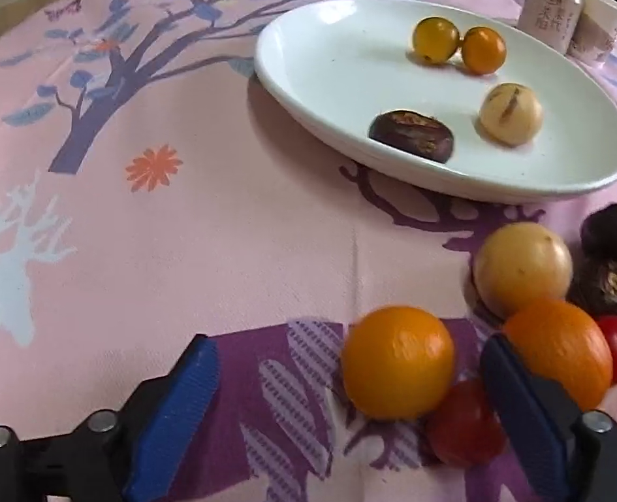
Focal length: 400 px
- Is there a red fruit in view?
- Yep
- Point to an orange, then give the depth in cm.
- (397, 361), 11 centimetres
